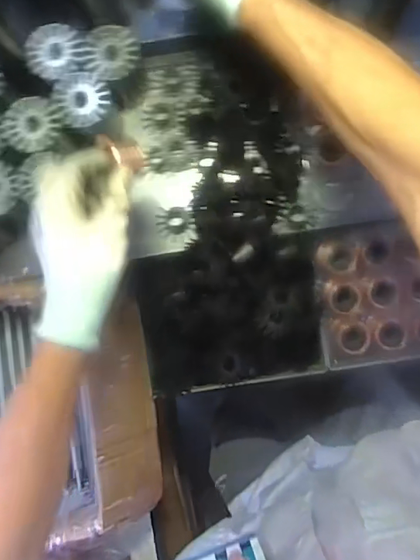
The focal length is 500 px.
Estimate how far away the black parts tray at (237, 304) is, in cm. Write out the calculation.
Edges: (143, 326), (315, 294)
Actual size ≈ 20.0 cm
Apparent size = √((315 − 143)² + (326 − 294)²) = 175 px
Depth = focal length × actual size ÷ apparent size = 500 × 20.0 ÷ 175 = 57.1 cm
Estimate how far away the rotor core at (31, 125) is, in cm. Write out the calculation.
Edges: (1, 125), (61, 125)
Actual size ≈ 5.9 cm
Apparent size = 61 − 1 = 60 px
Depth = focal length × actual size ÷ apparent size = 500 × 5.9 ÷ 60 = 49.2 cm
